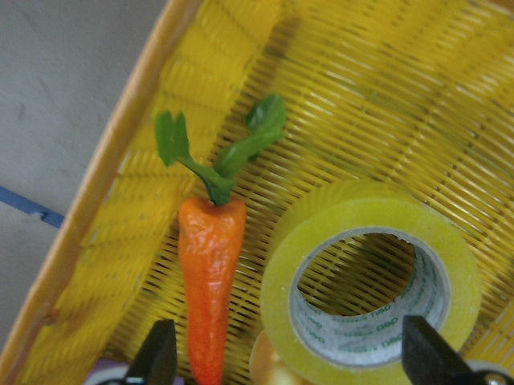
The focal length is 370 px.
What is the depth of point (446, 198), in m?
0.221
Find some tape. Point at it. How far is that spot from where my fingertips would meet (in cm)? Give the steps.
Where the fingertips would meet: at (286, 329), depth ≈ 16.0 cm
Tape: at (329, 348), depth ≈ 20.2 cm
Ahead = object depth - fingertip depth = 20.2 - 16.0 = 4.2 cm
Right of the fingertips ≈ 2.6 cm
Down from the fingertips ≈ 2.6 cm
Total distance = sqrt(ahead^2 + right^2 + down^2) = sqrt(4.2^2 + 2.6^2 + 2.6^2) = 5.6 cm
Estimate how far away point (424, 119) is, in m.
0.214
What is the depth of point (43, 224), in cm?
24.7
